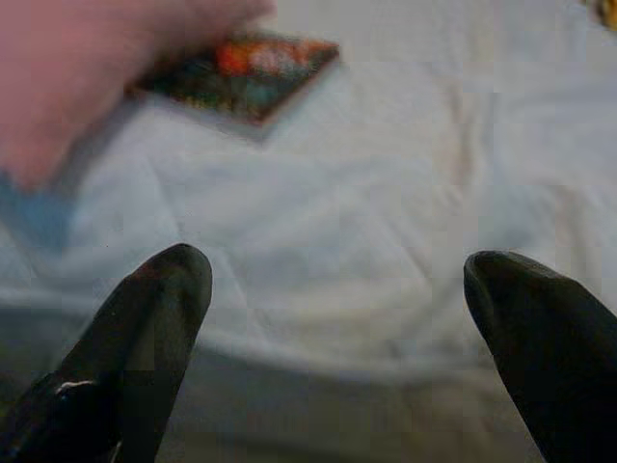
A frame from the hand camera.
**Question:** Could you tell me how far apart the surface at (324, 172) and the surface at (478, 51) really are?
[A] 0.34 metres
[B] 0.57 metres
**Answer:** A

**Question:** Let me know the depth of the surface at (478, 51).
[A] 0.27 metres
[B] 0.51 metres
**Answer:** B

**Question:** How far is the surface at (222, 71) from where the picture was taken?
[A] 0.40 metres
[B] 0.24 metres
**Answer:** A

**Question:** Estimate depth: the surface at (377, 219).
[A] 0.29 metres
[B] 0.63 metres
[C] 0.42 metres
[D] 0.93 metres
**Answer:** A

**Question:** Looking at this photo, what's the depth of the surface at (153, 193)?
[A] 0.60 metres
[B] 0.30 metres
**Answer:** B

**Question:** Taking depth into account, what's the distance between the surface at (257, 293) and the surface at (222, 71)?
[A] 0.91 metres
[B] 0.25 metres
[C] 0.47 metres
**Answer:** B

